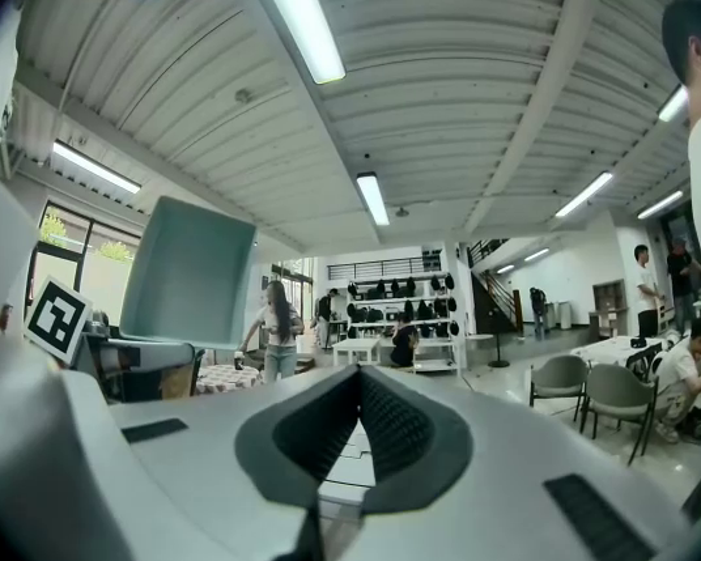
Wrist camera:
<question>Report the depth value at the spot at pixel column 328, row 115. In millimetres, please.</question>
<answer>1456</answer>
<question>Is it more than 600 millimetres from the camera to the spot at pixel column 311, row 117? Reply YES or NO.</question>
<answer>YES</answer>
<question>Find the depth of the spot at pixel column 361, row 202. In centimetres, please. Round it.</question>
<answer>262</answer>
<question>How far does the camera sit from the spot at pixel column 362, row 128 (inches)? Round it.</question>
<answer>63</answer>
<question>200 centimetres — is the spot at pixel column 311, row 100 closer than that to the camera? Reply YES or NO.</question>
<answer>YES</answer>
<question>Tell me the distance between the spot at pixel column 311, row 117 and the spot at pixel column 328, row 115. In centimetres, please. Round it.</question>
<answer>32</answer>
